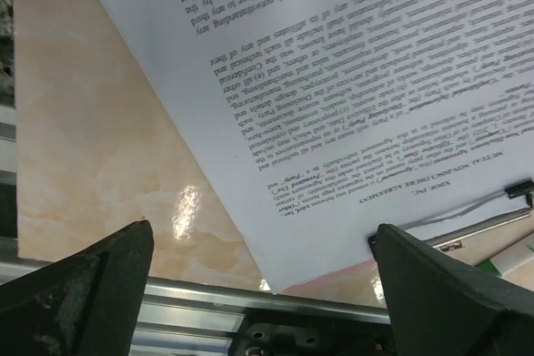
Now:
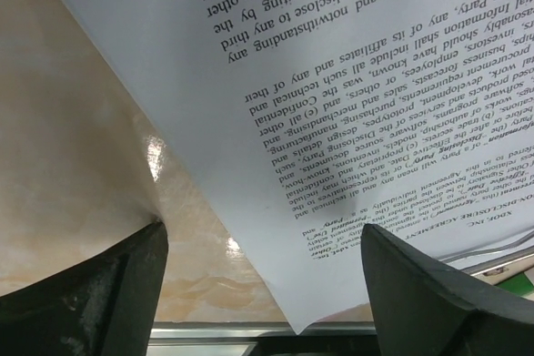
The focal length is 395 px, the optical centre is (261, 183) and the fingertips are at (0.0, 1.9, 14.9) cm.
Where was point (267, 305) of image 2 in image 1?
[251, 270]
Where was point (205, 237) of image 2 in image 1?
[192, 189]
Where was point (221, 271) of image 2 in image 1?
[208, 227]
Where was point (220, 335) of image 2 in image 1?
[211, 300]
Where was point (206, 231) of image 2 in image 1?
[193, 184]
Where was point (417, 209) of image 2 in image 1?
[362, 172]
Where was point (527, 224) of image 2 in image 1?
[468, 196]
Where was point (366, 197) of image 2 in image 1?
[315, 155]
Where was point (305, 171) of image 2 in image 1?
[261, 126]
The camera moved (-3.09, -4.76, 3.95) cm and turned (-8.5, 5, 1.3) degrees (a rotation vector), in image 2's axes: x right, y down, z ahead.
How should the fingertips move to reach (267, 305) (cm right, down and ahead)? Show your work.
Match in image 1: (251, 270)
Lens distortion: small
Corrected for the turn = (251, 270) rotated by (8.5, -5, -1.3) degrees = (218, 211)
Disparity in y = 211 - 305 = -94 px
Pixels from centre = 211 - 183 = 28 px
Depth = (focal length · move down - pixels from centre · move ahead) / disparity = (395 · (-4.76) - 28 · 3.95) / (-94) = (-1880.2 - 110.6) / (-94) = -1990.8 / (-94) = 21.2 cm
Right of the camera = (x - centre x) · depth / focal length = (267 - 261) · 21.2 / 395 = 0.3 cm
Down from the camera = (y - centre y) · depth / focal length = (305 - 183) · 21.2 / 395 = 6.5 cm
Offset = (right, down, depth) - fingertips = (0.3, 6.5, 21.2) - (0.0, 1.9, 14.9) = (0.3, 4.6, 6.3) cm
Between the fingers? no
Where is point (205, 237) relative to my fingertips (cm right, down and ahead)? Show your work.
Match in image 1: (192, 189)
Lens distortion: small
Corrected for the turn = (192, 189) rotated by (8.5, -5, -1.3) degrees = (154, 132)
Disparity in y = 132 - 237 = -105 px
Pixels from centre = 132 - 183 = -51 px
Depth = (focal length · move down - pixels from centre · move ahead) / disparity = (395 · (-4.76) - (-51) · 3.95) / (-105) = (-1880.2 - (-201.45)) / (-105) = -1678.75 / (-105) = 16.0 cm
Right of the camera = (x - centre x) · depth / focal length = (205 - 261) · 16.0 / 395 = -2.3 cm
Down from the camera = (y - centre y) · depth / focal length = (237 - 183) · 16.0 / 395 = 2.2 cm
Offset = (right, down, depth) - fingertips = (-2.3, 2.2, 16.0) - (0.0, 1.9, 14.9) = (-2.3, 0.3, 1.1) cm
Between the fingers? maybe
